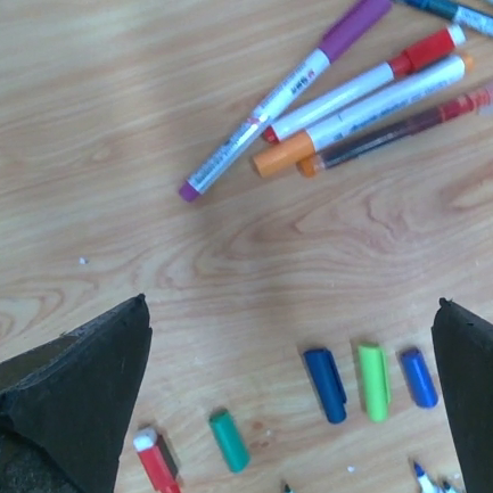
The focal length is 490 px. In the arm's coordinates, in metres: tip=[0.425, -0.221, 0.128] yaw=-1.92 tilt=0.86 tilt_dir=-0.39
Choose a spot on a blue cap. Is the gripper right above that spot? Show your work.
Blue cap: at (319, 360)
Spot straight below the gripper: (282, 276)
Error right in the picture ≈ 0.019 m
Error up in the picture ≈ -0.043 m
Picture right, in the arm's axes = (cos(yaw), sin(yaw)) = (cos(-1.92), sin(-1.92)) = (-0.342, -0.940)
Picture up, in the arm's axes = (-sin(yaw), cos(yaw)) = (0.940, -0.342)
Move = error right × picture right + error up × picture up = 0.019 × (-0.342, -0.940) + (-0.043) × (0.940, -0.342) = (-0.047, -0.003) m
Target = tip + move = (0.425, -0.221) + (-0.047, -0.003) = (0.378, -0.224) m
Distance to move = √((-0.047)² + (-0.003)²) = 0.047 m
Lined up (within 0.02 m)? 0.047 ≥ 0.02, so no
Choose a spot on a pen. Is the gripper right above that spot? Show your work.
Pen: at (374, 6)
Spot straight below the gripper: (282, 276)
Error right in the picture ≈ 0.043 m
Error up in the picture ≈ 0.136 m
Picture right, in the arm's axes = (cos(yaw), sin(yaw)) = (cos(-1.92), sin(-1.92)) = (-0.342, -0.940)
Picture up, in the arm's axes = (-sin(yaw), cos(yaw)) = (0.940, -0.342)
Move = error right × picture right + error up × picture up = 0.043 × (-0.342, -0.940) + 0.136 × (0.940, -0.342) = (0.113, -0.087) m
Target = tip + move = (0.425, -0.221) + (0.113, -0.087) = (0.538, -0.308) m
Distance to move = √(0.113² + (-0.087)²) = 0.143 m
Lined up (within 0.02 m)? 0.143 ≥ 0.02, so no
